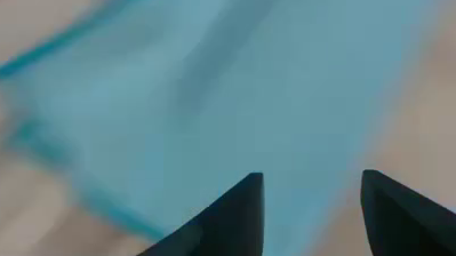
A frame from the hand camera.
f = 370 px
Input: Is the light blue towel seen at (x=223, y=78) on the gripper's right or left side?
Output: left
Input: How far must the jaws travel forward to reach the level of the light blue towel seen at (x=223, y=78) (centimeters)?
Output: 9.4
